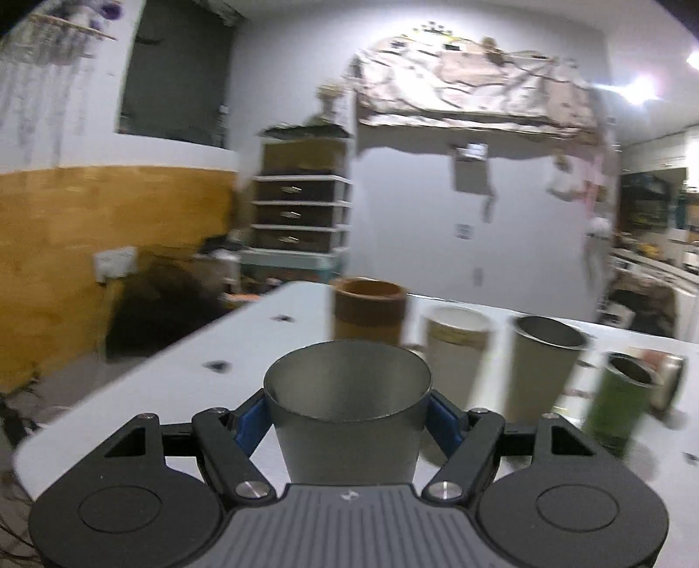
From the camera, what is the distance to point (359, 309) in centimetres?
25.2

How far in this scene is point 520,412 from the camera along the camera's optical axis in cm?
25.4

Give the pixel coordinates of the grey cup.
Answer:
(347, 414)

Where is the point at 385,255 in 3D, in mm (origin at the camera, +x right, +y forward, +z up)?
(147, 1290, 255)

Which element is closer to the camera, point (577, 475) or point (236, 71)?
point (577, 475)

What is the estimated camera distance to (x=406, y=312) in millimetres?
264

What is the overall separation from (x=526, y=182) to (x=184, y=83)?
1.422 metres

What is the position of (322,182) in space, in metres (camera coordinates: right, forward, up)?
(-0.090, 1.051, 0.469)

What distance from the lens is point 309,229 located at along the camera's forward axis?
1107 mm

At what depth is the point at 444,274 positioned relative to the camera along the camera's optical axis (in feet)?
4.088

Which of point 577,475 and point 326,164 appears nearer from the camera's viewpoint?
point 577,475

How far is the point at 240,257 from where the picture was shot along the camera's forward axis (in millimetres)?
1127

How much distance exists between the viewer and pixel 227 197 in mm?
1310

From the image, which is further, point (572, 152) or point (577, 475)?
point (572, 152)

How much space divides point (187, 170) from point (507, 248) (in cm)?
126.6

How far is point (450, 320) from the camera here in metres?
0.261

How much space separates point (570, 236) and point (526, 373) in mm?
1140

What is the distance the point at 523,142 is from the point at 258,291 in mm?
1155
